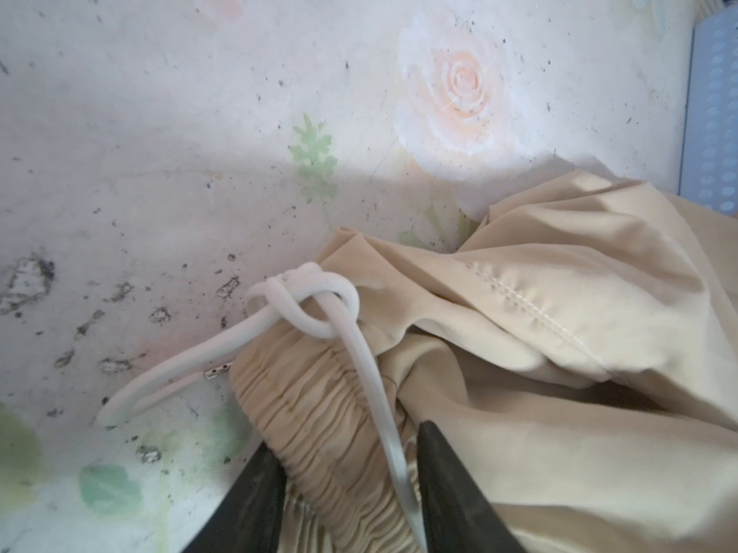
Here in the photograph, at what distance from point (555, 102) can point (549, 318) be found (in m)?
0.199

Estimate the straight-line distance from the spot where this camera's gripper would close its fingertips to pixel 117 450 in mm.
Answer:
81

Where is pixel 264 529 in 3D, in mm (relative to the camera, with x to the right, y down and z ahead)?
(-24, 54, 72)

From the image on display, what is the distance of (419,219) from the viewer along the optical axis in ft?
0.556

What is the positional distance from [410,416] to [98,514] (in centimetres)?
10.8

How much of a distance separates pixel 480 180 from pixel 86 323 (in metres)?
0.200

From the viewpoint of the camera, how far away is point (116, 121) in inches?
3.92

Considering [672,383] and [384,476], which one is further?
[672,383]

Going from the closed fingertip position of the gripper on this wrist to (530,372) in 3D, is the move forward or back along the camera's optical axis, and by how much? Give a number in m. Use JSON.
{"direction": "forward", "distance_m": 0.019}

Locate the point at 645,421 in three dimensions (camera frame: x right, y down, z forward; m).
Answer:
(0.094, 0.046, 0.112)

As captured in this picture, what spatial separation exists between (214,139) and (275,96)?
0.032m

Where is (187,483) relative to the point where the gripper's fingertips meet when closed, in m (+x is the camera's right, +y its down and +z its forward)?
(-0.063, 0.024, 0.020)

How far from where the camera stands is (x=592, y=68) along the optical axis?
0.860 ft

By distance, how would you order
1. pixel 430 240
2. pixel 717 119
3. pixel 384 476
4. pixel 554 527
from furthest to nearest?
pixel 717 119
pixel 430 240
pixel 554 527
pixel 384 476

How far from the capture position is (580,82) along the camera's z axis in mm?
253

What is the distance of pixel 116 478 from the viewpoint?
0.340ft

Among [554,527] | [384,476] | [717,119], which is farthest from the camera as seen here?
[717,119]

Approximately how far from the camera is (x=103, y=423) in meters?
0.101

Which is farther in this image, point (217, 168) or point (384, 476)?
point (217, 168)

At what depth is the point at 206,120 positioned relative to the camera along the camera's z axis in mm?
114

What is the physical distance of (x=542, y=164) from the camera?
228 millimetres

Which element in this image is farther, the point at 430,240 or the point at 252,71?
the point at 430,240

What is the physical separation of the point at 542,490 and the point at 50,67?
0.646 feet

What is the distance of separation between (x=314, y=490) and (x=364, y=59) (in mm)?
165

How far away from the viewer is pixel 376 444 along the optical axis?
0.086 metres

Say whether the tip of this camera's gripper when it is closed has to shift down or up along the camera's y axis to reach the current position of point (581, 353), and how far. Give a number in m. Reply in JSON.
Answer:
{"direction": "up", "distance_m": 0.023}

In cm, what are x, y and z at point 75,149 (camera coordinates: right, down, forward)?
(-9.4, -3.8, 9.4)
